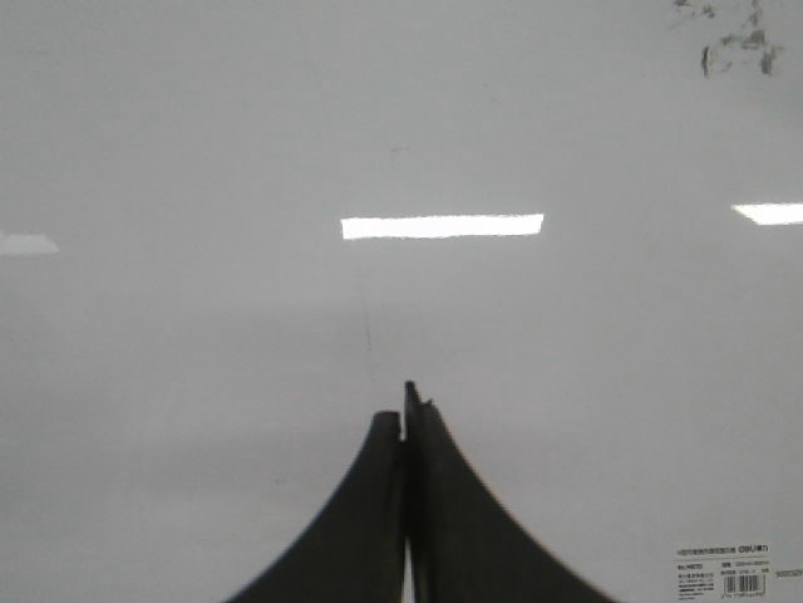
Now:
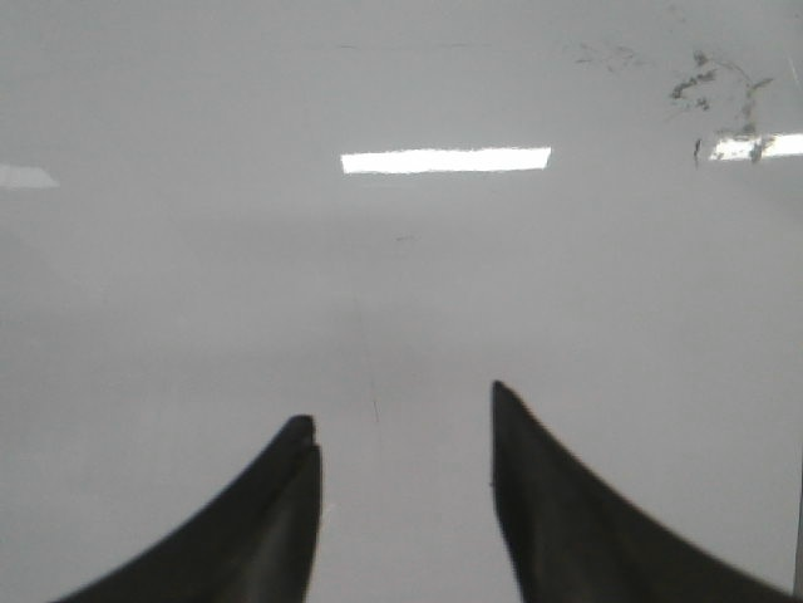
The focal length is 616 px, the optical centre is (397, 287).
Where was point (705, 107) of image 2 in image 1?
[711, 15]
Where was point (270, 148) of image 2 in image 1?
[258, 56]
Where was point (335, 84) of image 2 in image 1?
out of view
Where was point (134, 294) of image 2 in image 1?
[109, 211]
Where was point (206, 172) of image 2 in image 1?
[190, 81]
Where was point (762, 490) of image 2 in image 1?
[801, 433]
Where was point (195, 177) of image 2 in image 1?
[178, 86]
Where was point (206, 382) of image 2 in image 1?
[183, 309]
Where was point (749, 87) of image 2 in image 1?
out of view
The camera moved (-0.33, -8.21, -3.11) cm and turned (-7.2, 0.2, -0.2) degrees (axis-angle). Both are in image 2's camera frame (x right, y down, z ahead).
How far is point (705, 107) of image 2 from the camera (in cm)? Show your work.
Same point in image 1: (711, 15)
Lens distortion: small
Corrected for the turn = (711, 15) rotated by (7.2, -0.2, 0.2) degrees = (730, -82)
Parallax in y = -82 − 107 = -189 px
Pixels from centre = -82 − 287 = -369 px
Depth = (focal length × move down − pixels from centre × move ahead) ÷ parallax = (616 × (-8.21) − (-369) × (-3.11)) ÷ (-189) = (-5057.36 − 1147.59) ÷ (-189) = -6204.95 ÷ (-189) = 32.8 cm
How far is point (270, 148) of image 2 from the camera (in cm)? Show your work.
Same point in image 1: (258, 56)
Lens distortion: small
Corrected for the turn = (258, 56) rotated by (7.2, -0.2, 0.2) degrees = (249, -38)
Parallax in y = -38 − 148 = -186 px
Pixels from centre = -38 − 287 = -325 px
Depth = (focal length × move down − pixels from centre × move ahead) ÷ parallax = (616 × (-8.21) − (-325) × (-3.11)) ÷ (-186) = (-5057.36 − 1010.75) ÷ (-186) = -6068.11 ÷ (-186) = 32.6 cm
